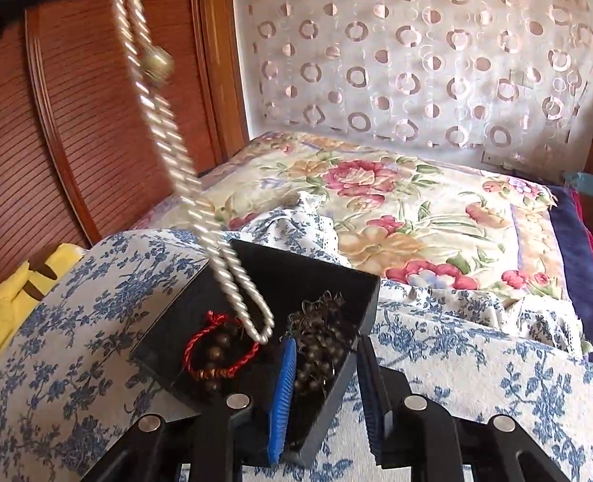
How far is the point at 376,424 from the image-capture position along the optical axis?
0.07 meters

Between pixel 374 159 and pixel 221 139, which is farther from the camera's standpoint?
pixel 221 139

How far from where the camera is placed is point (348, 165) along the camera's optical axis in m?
1.12

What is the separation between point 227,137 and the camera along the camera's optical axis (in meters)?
1.32

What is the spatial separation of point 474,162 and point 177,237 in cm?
187.5

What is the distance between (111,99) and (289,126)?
59.51 inches

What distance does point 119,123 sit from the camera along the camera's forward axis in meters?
0.81

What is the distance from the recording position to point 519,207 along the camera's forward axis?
0.81 meters

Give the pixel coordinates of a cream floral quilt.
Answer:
(404, 200)

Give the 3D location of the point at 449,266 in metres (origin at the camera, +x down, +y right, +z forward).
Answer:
(0.054, 0.363, 0.631)

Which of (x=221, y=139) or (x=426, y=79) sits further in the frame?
(x=426, y=79)

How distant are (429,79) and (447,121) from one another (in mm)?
291

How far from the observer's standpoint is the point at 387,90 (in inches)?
64.36

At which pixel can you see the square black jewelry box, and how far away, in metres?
(280, 267), 0.226 metres

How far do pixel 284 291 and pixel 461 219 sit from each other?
757 millimetres

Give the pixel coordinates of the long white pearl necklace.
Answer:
(194,200)

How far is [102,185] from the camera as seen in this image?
0.81 m

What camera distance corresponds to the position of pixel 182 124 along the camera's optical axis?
1072 millimetres

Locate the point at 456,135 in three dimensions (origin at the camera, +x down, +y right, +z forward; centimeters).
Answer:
(-70.5, 99.3, 159.1)

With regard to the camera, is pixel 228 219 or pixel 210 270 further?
pixel 228 219
